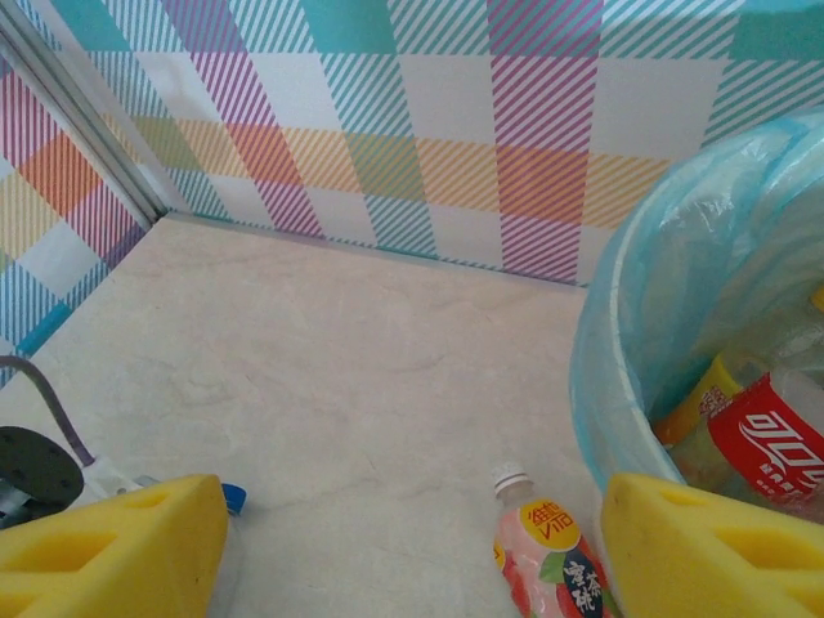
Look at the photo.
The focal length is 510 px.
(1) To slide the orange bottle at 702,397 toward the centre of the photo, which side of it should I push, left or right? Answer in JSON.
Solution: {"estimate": "right"}
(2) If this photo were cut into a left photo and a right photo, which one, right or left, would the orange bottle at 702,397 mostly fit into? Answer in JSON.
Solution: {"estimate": "right"}
